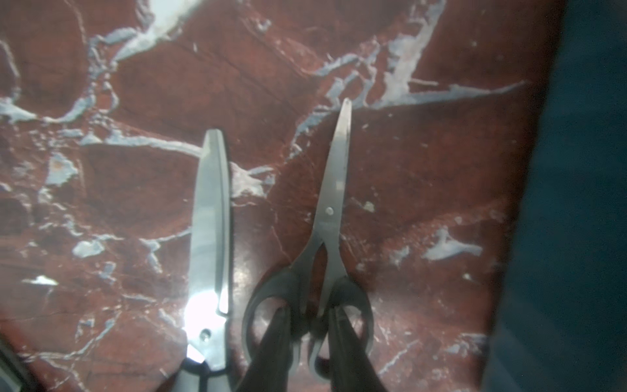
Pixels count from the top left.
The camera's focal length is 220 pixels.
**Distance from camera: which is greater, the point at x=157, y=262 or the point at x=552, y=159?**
the point at x=157, y=262

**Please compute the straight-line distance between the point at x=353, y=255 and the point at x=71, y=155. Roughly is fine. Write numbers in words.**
five inches

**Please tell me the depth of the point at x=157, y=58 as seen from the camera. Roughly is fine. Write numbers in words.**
three inches

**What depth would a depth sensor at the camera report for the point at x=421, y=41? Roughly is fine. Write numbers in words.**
three inches

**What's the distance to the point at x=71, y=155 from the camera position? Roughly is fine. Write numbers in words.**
three inches

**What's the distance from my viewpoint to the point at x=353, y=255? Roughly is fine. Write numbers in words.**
four inches

